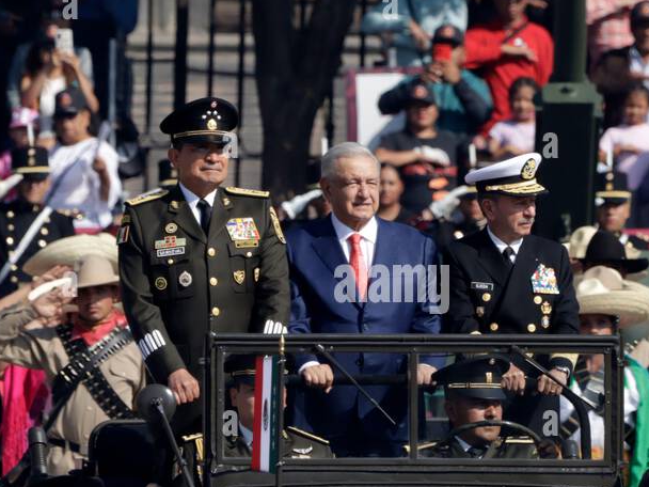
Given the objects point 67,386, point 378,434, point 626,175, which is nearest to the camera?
point 378,434

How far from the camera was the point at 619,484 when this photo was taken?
8.55m

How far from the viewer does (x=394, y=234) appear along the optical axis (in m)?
10.1

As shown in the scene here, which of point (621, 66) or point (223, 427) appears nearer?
point (223, 427)

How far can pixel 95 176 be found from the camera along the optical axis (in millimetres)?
18197

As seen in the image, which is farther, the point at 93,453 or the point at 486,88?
the point at 486,88

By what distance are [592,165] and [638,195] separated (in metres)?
3.55

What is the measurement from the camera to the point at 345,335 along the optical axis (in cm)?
865

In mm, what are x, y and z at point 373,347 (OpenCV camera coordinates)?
(138, 297, 8588)

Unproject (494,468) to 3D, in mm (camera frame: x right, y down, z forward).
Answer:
(480, 633, 8468)

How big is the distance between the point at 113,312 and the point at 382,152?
239 inches

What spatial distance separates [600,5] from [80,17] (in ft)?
11.1

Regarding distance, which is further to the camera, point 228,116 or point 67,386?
point 67,386

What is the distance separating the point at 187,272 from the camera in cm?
1001

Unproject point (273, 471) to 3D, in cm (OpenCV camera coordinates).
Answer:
(-14, 62, 821)

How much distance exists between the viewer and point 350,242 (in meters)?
10.0

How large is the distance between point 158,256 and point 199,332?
30 cm

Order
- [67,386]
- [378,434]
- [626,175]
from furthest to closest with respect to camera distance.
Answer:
[626,175] → [67,386] → [378,434]

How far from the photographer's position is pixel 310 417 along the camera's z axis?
8.59 m

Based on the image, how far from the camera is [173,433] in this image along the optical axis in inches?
341

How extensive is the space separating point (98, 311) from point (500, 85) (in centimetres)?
717

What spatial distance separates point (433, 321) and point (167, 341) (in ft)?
2.96

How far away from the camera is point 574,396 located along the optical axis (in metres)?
8.68
